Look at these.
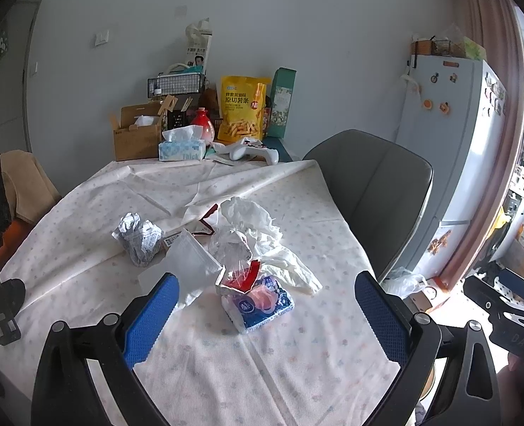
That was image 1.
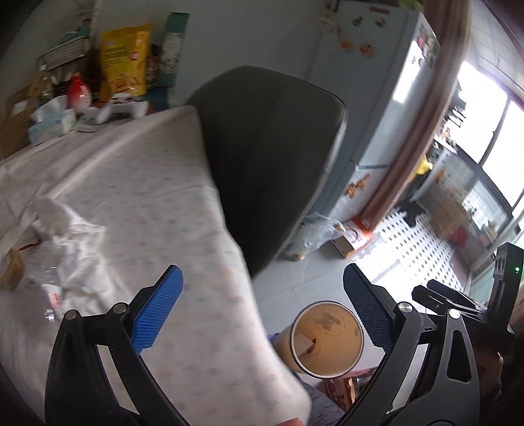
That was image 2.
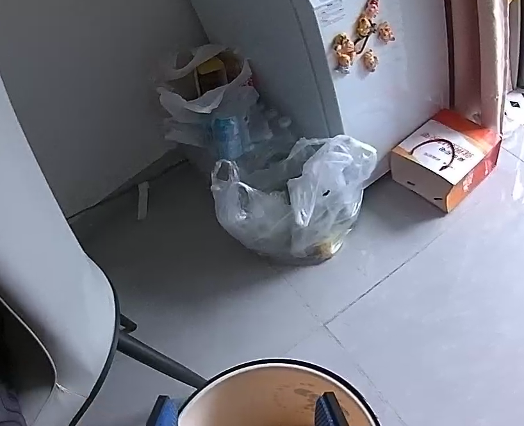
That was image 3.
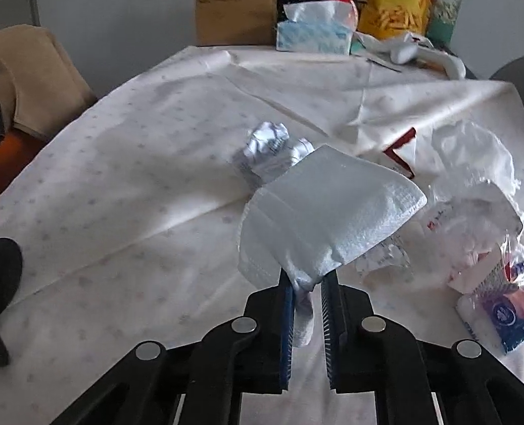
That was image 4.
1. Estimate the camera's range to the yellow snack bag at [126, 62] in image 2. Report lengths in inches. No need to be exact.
It's 17 inches away.
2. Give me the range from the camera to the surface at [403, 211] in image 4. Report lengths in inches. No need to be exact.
4 inches.
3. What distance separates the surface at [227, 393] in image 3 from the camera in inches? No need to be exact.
About 16 inches.
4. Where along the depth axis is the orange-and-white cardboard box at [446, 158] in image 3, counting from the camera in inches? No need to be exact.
That's 36 inches.
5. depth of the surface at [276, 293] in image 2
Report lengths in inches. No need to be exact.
About 37 inches from the camera.
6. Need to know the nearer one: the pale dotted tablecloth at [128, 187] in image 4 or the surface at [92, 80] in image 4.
The closer one is the pale dotted tablecloth at [128, 187] in image 4.
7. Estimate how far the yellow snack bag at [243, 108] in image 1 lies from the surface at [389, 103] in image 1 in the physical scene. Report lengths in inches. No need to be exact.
It comes to 34 inches.
